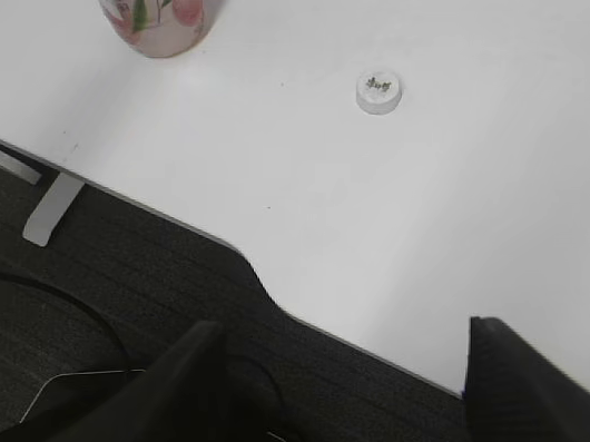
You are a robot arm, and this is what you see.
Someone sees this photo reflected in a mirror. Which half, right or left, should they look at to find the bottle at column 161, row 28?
right

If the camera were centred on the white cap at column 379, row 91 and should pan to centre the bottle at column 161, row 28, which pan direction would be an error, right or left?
right

